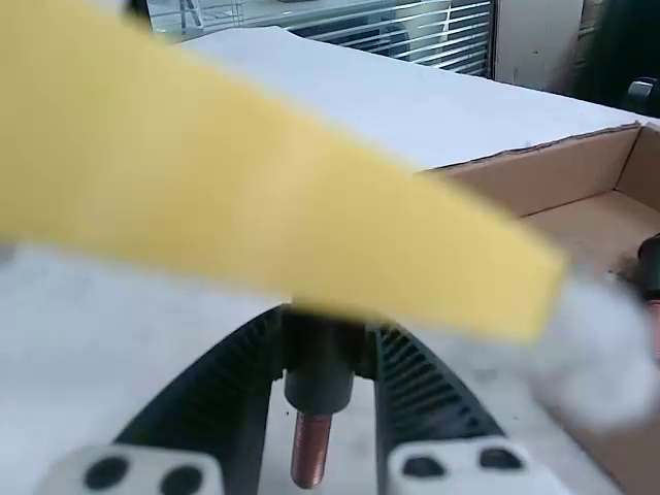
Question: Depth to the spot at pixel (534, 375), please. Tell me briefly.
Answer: Somewhere near 17.1 cm.

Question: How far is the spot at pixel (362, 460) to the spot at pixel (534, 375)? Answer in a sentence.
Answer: I'd say 7.1 cm.

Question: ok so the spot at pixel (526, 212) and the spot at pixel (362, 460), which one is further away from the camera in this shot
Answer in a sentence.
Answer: The spot at pixel (526, 212) is further.

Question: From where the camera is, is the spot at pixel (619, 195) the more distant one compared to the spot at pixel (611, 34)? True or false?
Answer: false

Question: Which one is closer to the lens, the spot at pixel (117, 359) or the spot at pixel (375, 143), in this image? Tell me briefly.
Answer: the spot at pixel (117, 359)

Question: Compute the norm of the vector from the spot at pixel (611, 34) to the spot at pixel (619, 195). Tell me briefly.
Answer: Looks like 133.6 cm.

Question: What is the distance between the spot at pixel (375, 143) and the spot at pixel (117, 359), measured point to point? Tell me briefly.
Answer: Estimated: 23.6 cm.

